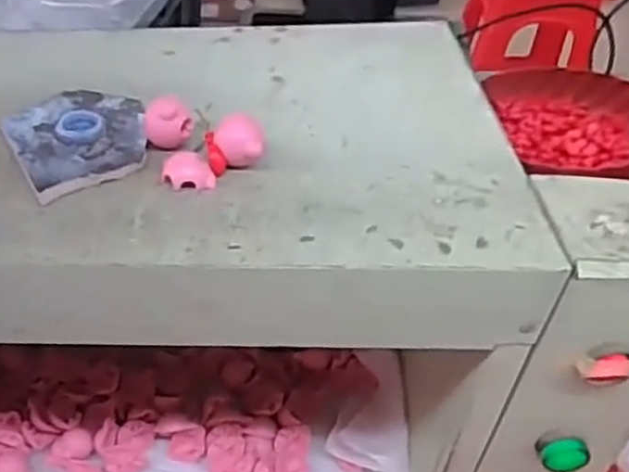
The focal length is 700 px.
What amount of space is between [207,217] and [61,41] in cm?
25.4

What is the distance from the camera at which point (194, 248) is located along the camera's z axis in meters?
0.369

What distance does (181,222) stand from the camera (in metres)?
0.385

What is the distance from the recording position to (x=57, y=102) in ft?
1.500

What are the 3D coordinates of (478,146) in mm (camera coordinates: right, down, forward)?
(93, -52, 465)

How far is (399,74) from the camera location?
531 millimetres

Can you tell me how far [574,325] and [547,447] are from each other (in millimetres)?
109

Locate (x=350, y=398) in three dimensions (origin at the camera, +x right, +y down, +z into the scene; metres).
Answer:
(0.028, 0.142, 0.621)

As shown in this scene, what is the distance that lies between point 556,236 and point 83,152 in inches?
10.47

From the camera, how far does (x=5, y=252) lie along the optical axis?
346 millimetres

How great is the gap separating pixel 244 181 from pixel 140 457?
0.917 ft

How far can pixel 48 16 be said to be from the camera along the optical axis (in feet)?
3.185

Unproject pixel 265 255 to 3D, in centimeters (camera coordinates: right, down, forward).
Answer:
(-2.7, 1.1, 37.0)

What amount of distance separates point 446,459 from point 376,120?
0.232m

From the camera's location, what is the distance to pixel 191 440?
0.576 meters

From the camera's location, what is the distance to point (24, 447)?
1.783 feet

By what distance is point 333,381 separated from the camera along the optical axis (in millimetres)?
633

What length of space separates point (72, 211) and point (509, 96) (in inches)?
33.01
